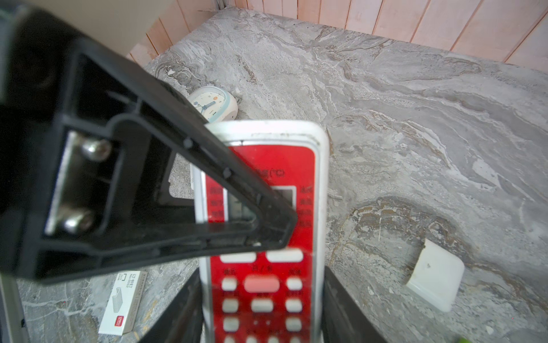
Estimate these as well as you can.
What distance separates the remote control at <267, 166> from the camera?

0.08 metres, roughly.

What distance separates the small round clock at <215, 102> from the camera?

0.34 metres, roughly.

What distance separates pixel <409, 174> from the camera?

0.25 metres, roughly.

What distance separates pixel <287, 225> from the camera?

0.07 metres, roughly.

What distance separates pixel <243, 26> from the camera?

0.52 metres, roughly.

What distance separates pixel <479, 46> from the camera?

0.34 metres, roughly.

